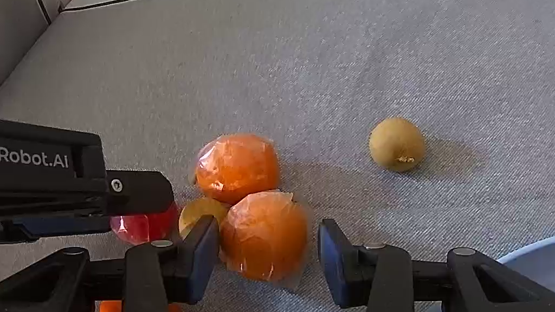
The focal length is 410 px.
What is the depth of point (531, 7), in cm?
22.6
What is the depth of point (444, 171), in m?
0.18
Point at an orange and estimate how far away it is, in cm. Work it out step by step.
Position in the image: (234, 168)
Endpoints: (197, 181), (275, 152)
Size in the image = √((275 - 197)² + (181 - 152)²) = 83 px
Actual size ≈ 4.0 cm
Depth = focal length · actual size / size in the image = 410 · 4.0 / 83 = 19.8 cm
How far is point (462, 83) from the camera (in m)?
0.21
